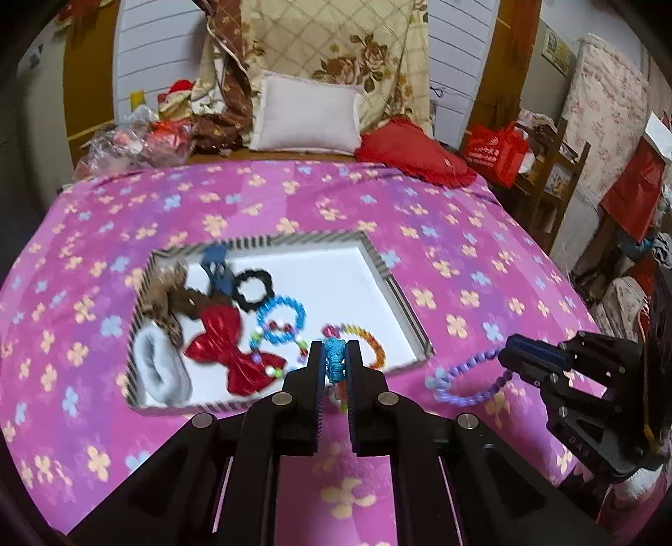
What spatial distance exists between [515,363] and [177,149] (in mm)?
946

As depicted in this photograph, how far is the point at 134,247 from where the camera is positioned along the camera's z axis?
0.348 meters

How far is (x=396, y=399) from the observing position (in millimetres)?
78

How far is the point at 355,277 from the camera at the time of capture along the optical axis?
1.235 ft

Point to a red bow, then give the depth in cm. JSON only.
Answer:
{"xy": [227, 349], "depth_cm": 24.5}

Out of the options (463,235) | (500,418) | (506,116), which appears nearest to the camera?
(500,418)

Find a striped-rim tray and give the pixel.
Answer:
(405, 296)

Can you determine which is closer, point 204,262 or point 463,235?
point 204,262

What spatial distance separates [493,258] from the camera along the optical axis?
491 millimetres

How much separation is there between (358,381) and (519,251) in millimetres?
660

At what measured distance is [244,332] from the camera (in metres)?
0.284

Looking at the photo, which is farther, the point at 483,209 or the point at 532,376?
the point at 483,209

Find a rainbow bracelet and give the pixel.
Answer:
[372, 342]

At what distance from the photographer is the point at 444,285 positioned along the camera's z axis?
401 millimetres

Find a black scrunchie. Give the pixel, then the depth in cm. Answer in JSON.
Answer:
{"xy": [252, 290], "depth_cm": 32.8}

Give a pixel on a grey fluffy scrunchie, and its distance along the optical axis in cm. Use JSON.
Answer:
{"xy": [160, 370], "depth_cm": 19.1}

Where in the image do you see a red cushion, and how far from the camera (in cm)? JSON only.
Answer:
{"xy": [412, 151], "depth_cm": 74.3}

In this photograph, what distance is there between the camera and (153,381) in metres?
0.183

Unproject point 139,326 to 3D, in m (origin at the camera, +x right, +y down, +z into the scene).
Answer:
(-0.228, 0.052, 0.232)

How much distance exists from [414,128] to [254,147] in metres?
0.604

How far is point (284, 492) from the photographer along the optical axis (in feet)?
0.575

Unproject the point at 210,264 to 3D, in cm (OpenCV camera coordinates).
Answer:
(-14.5, -2.0, 27.2)

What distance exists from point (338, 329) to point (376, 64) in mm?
1041
